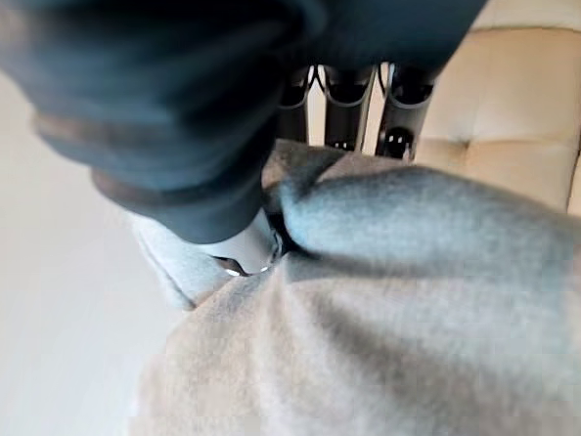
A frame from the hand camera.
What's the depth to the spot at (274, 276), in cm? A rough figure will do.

The depth is 11 cm.

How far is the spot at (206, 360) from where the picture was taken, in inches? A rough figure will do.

Somewhere near 4 in.

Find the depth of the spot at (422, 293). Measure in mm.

Roughly 95 mm from the viewpoint.

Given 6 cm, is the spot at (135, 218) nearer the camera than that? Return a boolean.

false

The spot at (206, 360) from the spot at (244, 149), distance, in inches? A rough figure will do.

My estimate is 3 in.

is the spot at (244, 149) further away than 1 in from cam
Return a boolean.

true

